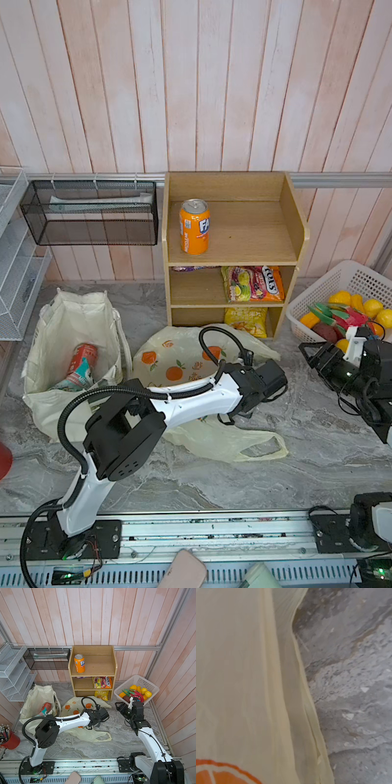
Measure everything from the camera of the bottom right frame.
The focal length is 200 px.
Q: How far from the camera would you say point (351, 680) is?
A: Roughly 13.6 cm.
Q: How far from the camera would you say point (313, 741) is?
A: Roughly 13.5 cm.
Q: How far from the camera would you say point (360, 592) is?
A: Roughly 14.3 cm.
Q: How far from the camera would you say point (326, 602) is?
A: Roughly 14.7 cm.
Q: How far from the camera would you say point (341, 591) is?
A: Roughly 14.5 cm.
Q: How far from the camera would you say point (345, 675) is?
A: Roughly 13.8 cm.
